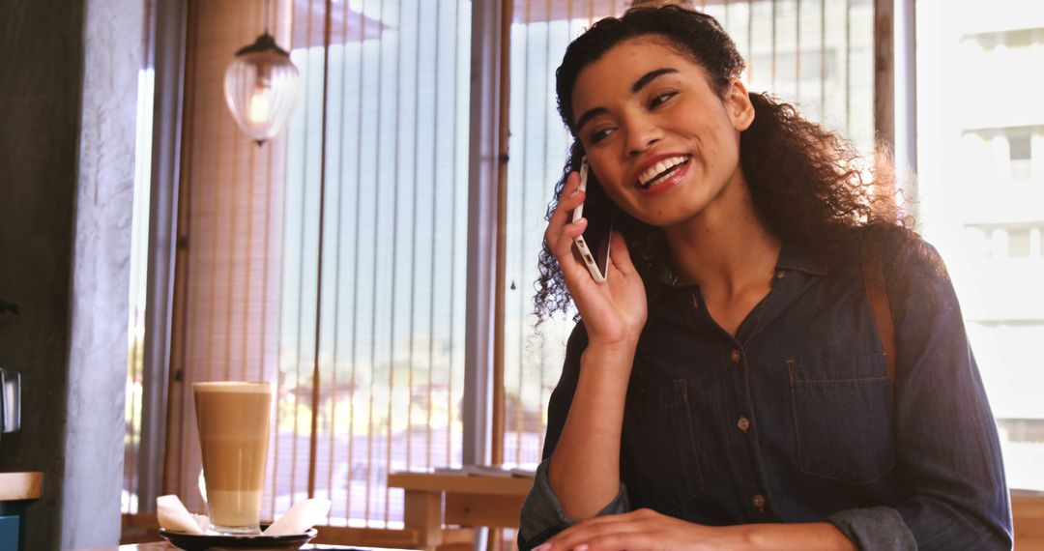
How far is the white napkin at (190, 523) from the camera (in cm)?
117.0
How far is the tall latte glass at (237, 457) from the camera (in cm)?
123.9
